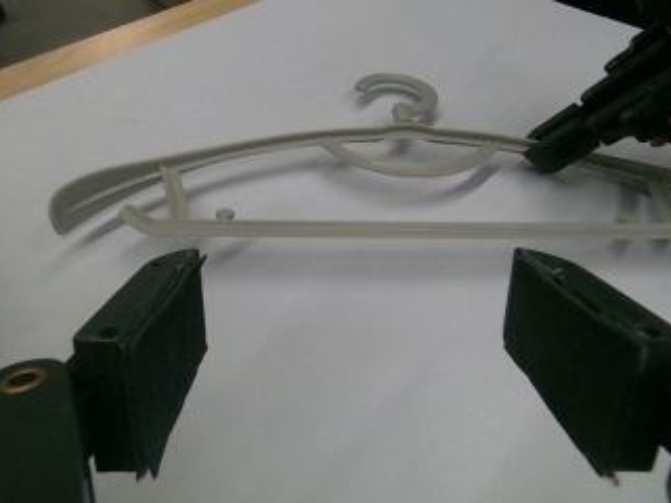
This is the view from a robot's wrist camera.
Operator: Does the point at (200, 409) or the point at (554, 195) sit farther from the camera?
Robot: the point at (554, 195)
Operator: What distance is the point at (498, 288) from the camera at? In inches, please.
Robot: 10.2 inches
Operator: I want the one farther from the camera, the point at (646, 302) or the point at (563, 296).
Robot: the point at (646, 302)
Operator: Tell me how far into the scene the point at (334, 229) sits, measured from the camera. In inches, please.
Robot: 10.5 inches
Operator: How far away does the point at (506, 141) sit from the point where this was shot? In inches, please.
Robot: 12.6 inches
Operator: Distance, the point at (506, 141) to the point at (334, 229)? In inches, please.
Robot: 5.6 inches
